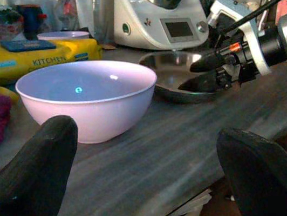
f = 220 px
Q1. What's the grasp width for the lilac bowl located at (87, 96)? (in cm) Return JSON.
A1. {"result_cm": 11.7}

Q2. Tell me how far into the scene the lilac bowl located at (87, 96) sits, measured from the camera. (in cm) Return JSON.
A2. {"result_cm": 28.2}

